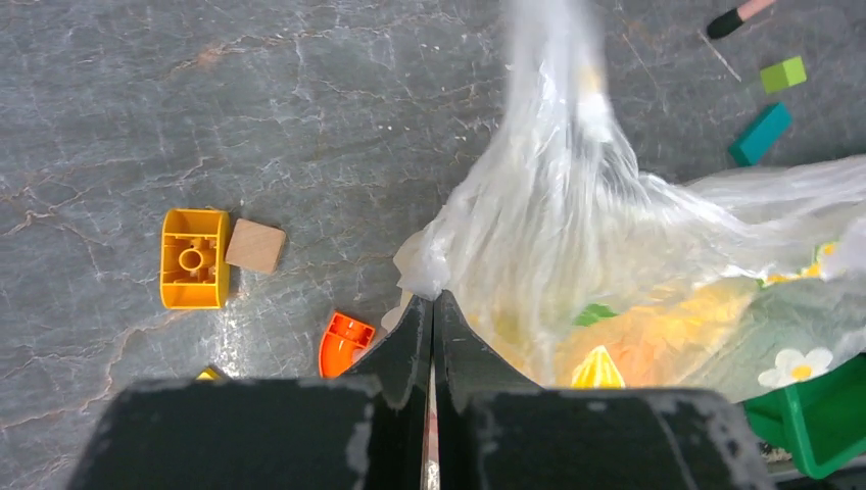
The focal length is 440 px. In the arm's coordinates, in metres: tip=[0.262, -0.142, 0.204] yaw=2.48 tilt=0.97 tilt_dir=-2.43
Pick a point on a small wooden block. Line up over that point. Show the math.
Small wooden block: pixel (256, 242)
Where the gripper would land: (365, 286)
Gap right in the picture ≈ -0.075 m
Gap up in the picture ≈ 0.029 m
Picture right, in the arm's axes = (cos(yaw), sin(yaw)) = (cos(2.48), sin(2.48)) = (-0.789, 0.614)
Picture up, in the arm's axes = (-sin(yaw), cos(yaw)) = (-0.614, -0.789)
Move = gap right × picture right + gap up × picture up = -0.075 × (-0.789, 0.614) + 0.029 × (-0.614, -0.789) = (0.041, -0.069) m
New position = tip + move = (0.262, -0.142) + (0.041, -0.069) = (0.303, -0.211) m
Distance to move = √(0.041² + (-0.069)²) = 0.080 m
Lined up before the move (within 0.02 m)? 0.080 ≥ 0.02, so no
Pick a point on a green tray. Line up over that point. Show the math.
Green tray: pixel (791, 410)
Where the gripper would land: (365, 286)
Gap right in the picture ≈ 0.353 m
Gap up in the picture ≈ -0.109 m
Picture right, in the arm's axes = (cos(yaw), sin(yaw)) = (cos(2.48), sin(2.48)) = (-0.789, 0.614)
Picture up, in the arm's axes = (-sin(yaw), cos(yaw)) = (-0.614, -0.789)
Move = gap right × picture right + gap up × picture up = 0.353 × (-0.789, 0.614) + (-0.109) × (-0.614, -0.789) = (-0.212, 0.303) m
New position = tip + move = (0.262, -0.142) + (-0.212, 0.303) = (0.050, 0.161) m
Distance to move = √((-0.212)² + 0.303²) = 0.370 m
Lined up before the move (within 0.02 m)? 0.370 ≥ 0.02, so no
